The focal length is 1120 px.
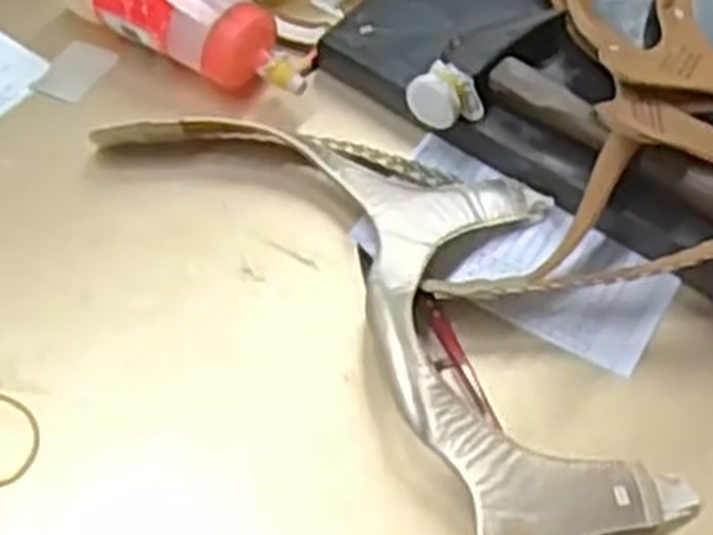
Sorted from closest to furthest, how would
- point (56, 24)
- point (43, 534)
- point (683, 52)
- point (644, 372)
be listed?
1. point (43, 534)
2. point (644, 372)
3. point (683, 52)
4. point (56, 24)

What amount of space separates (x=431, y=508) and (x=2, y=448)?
0.180 meters

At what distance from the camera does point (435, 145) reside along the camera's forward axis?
56.8cm

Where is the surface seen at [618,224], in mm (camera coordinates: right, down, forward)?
(122, -20, 526)

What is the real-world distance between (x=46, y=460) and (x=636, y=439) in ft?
0.806

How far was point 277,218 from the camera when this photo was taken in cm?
54.1

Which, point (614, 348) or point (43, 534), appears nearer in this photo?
point (43, 534)

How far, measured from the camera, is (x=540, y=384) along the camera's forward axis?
49.0 cm

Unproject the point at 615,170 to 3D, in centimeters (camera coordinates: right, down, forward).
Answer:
(11.6, -4.4, 50.7)

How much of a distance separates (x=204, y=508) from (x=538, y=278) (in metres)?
0.174

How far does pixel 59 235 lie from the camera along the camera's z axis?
535 mm

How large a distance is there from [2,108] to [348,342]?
0.233 meters

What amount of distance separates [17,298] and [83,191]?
0.067 m

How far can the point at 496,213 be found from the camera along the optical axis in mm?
532

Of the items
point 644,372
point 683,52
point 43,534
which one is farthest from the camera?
point 683,52

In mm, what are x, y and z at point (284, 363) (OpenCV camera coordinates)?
(-32, 42, 496)

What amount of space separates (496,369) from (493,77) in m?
0.145

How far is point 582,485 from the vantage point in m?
0.444

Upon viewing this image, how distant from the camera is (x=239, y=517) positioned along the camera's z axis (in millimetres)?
456

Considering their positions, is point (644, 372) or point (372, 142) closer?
point (644, 372)

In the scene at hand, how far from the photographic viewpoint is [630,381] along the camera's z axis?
491mm

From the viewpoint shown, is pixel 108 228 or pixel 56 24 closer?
pixel 108 228

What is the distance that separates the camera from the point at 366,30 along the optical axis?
1.916ft
